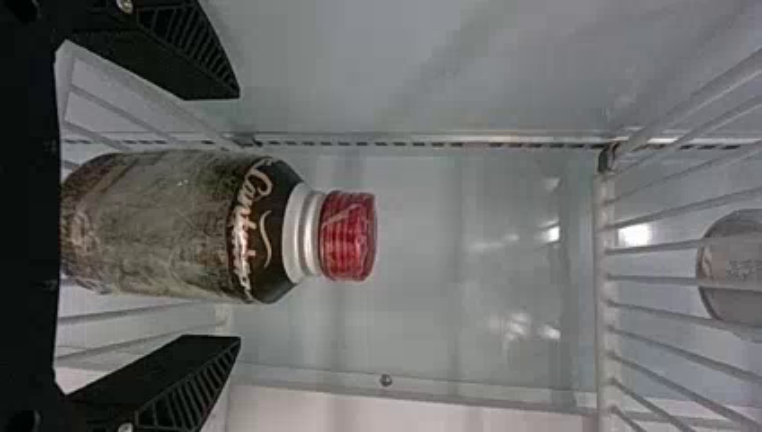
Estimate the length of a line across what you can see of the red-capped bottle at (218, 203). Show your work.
Actual span ≈ 6.3 cm
Edges: (215, 300), (221, 151)
Span in the image = √((221 - 215)² + (300 - 151)²) = 149 px
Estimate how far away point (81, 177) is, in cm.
16.1
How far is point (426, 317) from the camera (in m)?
0.302
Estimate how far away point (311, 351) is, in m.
0.309
